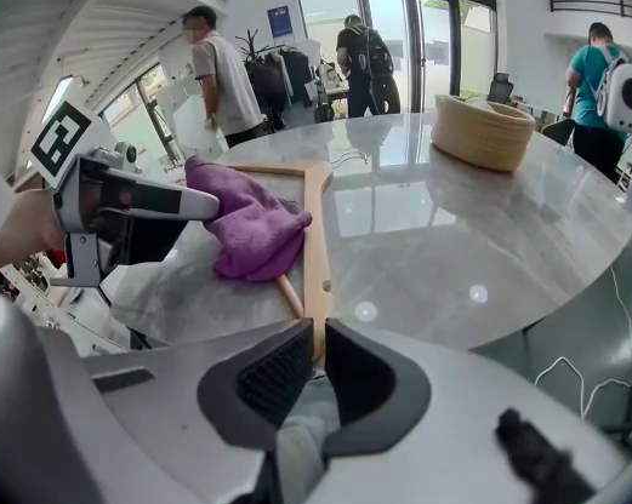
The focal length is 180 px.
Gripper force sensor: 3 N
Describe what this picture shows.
Two grippers work over a shiny grey table with a purple cloth, a wooden piece and a basket on it, while three people stand in the bright room behind.

Give the 3D distance separating the cloth near (243, 230) and the spot at (383, 130). (in cm) Number only.
45.3

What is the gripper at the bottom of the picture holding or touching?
A light wooden frame or hanger-like piece

I want the one farther from the camera, the spot at (438, 218) or the spot at (425, 114).
spot at (425, 114)

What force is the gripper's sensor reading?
3 N

Which is farther out, the cloth near (243, 230) or the spot at (387, 321)?
cloth near (243, 230)

which is nearer, the spot at (165, 213) or the spot at (387, 127)
spot at (165, 213)

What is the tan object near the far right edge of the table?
A round basket

